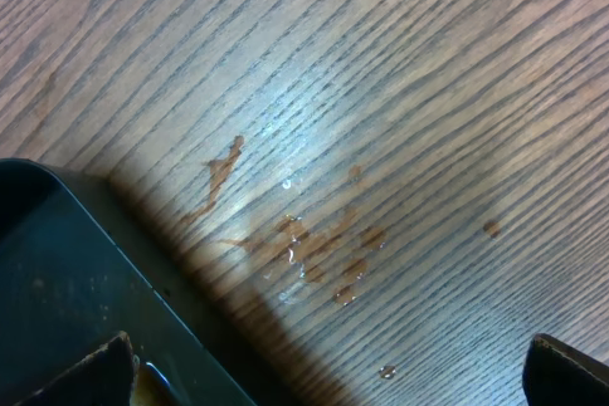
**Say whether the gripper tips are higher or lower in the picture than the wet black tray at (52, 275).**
The gripper tips are lower in the picture.

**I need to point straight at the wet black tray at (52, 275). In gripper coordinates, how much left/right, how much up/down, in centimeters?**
Move the gripper 13.4 centimeters to the left and 4.1 centimeters down.

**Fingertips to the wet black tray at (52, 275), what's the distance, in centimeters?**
The gap is 16.8 centimeters.

